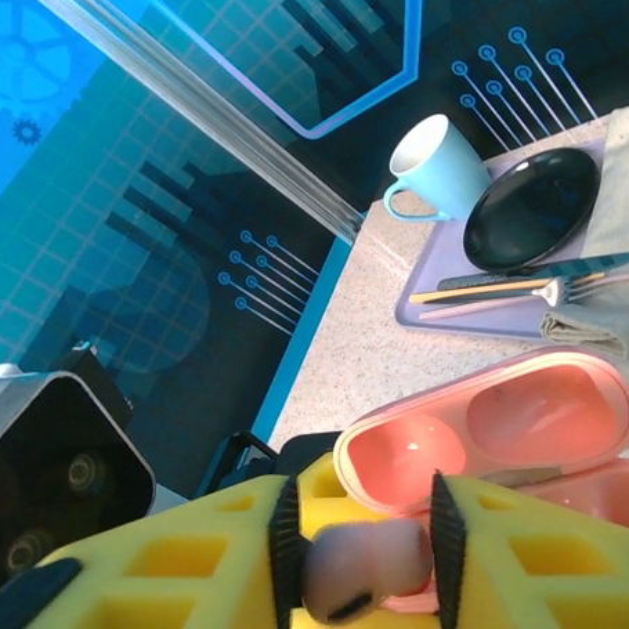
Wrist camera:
Left or right: which way does the fork at pixel (563, 293) travel to reach the pink earbud at pixel (358, 568) in this shot? left
In the image, is the fork at pixel (563, 293) up or down from the pink earbud at pixel (358, 568)? up
Is the pink earbud at pixel (358, 568) farther from the camera than the fork at pixel (563, 293)? Answer farther if so, closer if not. closer
